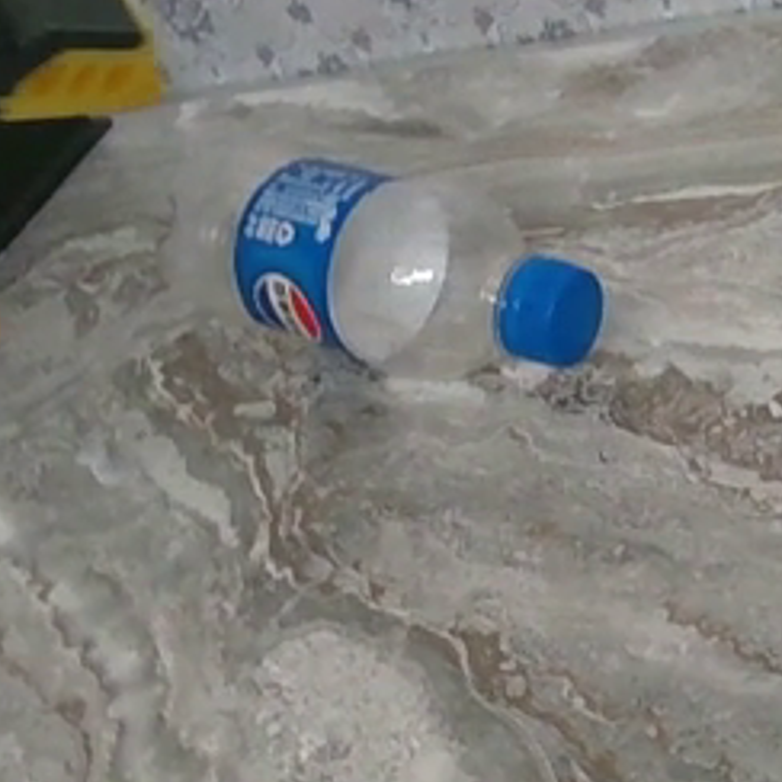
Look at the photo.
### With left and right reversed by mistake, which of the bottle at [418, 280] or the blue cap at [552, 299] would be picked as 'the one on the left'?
The blue cap

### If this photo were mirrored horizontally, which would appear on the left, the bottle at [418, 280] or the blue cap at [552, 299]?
The blue cap

